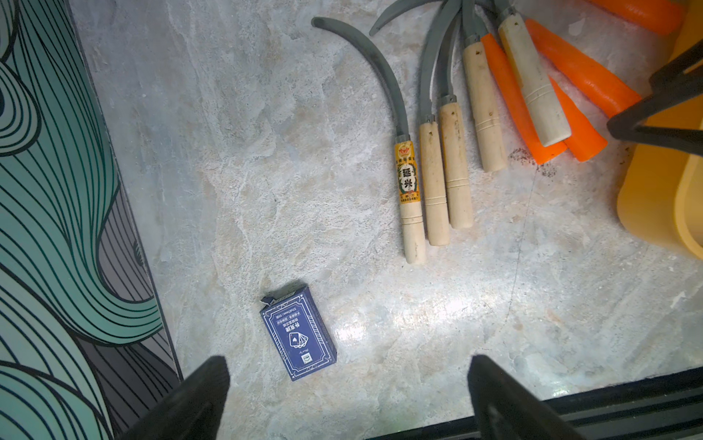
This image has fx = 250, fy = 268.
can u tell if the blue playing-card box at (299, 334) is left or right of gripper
left
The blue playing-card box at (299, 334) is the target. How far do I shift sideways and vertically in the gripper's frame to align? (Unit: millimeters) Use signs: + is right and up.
[-57, -153]
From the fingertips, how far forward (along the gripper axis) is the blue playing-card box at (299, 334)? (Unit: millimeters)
144
